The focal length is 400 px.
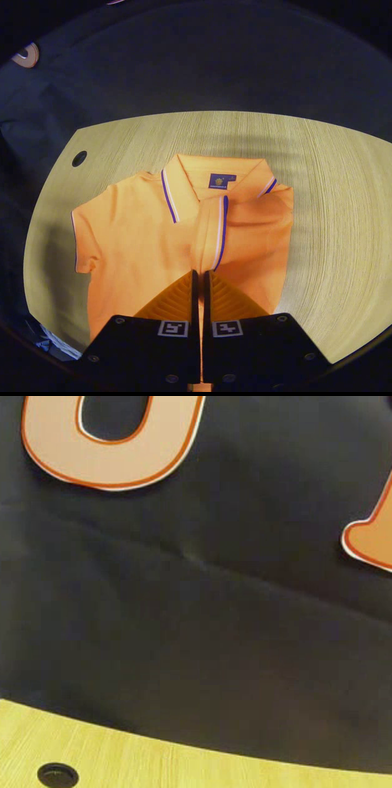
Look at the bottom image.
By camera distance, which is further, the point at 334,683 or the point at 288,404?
the point at 334,683

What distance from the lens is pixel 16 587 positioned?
20.47 inches

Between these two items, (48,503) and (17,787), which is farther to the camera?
(48,503)

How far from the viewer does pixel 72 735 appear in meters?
0.520

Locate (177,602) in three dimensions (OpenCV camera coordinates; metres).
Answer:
(-0.023, 0.015, 0.521)

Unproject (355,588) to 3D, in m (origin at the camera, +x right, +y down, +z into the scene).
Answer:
(0.211, -0.010, 0.498)

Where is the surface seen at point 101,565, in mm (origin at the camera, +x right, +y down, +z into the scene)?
(-125, -42, 517)

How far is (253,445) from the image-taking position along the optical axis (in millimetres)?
454

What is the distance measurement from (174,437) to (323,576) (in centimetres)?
27.1

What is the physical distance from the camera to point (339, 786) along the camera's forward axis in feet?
1.769

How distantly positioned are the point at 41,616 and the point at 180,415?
360 millimetres

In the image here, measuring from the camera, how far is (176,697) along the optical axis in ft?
1.830

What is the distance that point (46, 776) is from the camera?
41.5cm

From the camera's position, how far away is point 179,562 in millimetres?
507

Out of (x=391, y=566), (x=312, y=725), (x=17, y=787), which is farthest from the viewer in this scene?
(x=312, y=725)

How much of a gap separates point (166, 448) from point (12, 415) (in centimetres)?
23.7

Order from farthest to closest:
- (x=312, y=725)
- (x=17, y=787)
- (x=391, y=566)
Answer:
(x=312, y=725), (x=391, y=566), (x=17, y=787)

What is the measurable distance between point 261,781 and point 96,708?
0.925ft

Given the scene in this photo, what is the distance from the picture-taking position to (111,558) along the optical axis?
0.514m

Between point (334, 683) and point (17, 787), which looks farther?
point (334, 683)

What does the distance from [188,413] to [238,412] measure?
0.201 ft

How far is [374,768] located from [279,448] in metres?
0.605

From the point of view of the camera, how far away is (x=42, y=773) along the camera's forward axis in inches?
16.45
